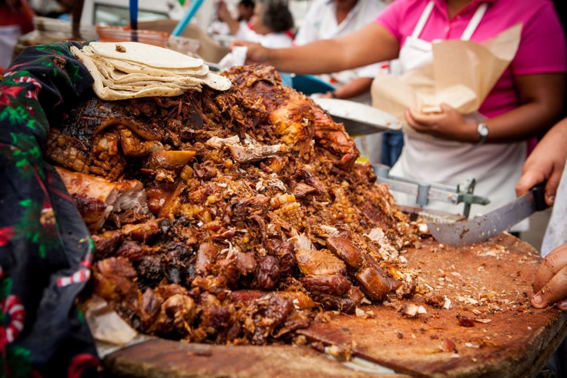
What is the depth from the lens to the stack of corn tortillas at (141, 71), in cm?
88.1
